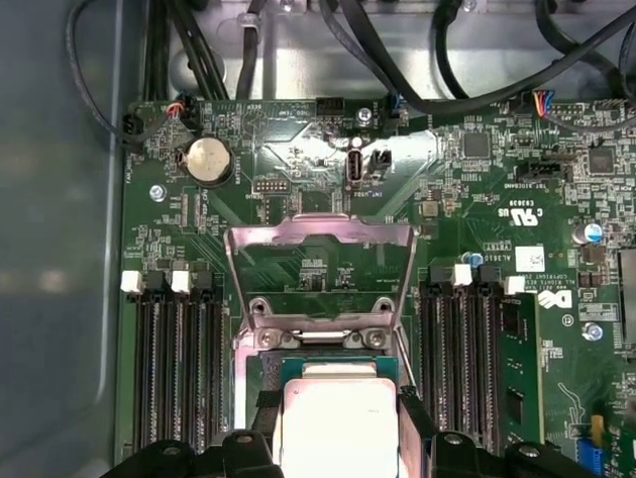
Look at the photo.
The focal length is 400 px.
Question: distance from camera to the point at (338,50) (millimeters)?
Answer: It's about 205 millimeters away.

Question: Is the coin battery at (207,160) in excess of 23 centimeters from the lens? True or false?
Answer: False.

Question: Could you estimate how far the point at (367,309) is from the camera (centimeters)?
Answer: Its depth is about 17.8 centimeters.

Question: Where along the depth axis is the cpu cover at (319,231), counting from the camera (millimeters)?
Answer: About 180 millimeters.

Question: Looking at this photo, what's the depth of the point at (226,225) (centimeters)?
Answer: 18.1 centimeters, roughly.

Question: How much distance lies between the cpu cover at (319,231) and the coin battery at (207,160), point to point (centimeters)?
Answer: They're about 5.9 centimeters apart.

